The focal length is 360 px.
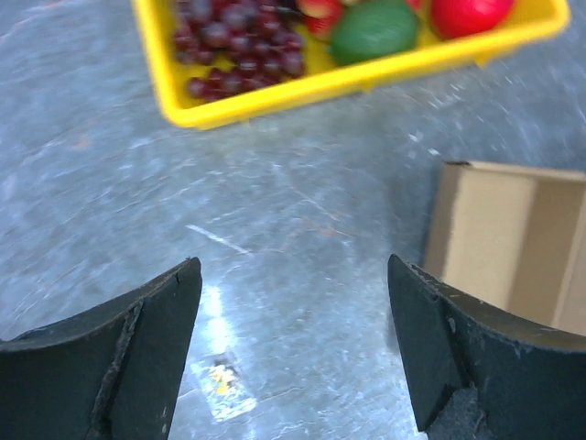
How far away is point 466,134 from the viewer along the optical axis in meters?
0.369

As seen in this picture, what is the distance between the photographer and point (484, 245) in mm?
335

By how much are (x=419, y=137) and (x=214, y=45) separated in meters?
0.215

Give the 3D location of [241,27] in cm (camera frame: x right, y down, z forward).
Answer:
(-4.9, -16.4, 30.2)

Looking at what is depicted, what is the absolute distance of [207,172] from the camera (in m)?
0.351

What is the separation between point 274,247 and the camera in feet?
1.138

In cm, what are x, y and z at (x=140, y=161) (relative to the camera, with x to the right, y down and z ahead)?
(-15.5, -5.8, 34.9)

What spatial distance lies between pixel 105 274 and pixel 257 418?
0.195 metres

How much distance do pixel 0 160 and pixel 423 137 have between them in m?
0.417

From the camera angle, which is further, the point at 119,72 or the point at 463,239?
the point at 119,72

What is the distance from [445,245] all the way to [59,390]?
0.280m

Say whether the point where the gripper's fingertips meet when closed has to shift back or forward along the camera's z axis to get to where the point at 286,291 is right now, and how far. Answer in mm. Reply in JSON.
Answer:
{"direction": "forward", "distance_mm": 194}

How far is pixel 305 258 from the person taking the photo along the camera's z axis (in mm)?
347

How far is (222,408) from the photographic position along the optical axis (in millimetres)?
329

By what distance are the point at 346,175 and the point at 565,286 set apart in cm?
21.4

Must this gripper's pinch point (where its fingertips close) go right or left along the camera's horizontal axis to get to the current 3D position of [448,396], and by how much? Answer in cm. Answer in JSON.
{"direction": "right", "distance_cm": 4.0}

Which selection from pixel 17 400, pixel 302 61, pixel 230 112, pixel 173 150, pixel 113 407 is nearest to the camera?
pixel 17 400

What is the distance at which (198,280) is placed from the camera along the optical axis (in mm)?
146

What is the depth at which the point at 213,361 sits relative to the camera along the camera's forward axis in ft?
1.091

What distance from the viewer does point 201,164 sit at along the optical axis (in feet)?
1.155

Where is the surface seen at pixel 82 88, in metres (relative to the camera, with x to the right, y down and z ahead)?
(-0.215, -0.132, 0.354)

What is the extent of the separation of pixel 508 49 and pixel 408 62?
0.135 metres

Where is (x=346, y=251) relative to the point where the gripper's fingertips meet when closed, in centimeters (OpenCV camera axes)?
(4.9, 1.0, 20.1)

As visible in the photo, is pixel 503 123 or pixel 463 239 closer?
pixel 463 239

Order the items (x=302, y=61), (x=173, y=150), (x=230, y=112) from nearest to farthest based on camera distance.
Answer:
(x=230, y=112) → (x=302, y=61) → (x=173, y=150)

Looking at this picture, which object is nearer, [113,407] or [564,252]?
[113,407]

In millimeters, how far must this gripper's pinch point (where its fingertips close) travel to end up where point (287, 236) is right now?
200
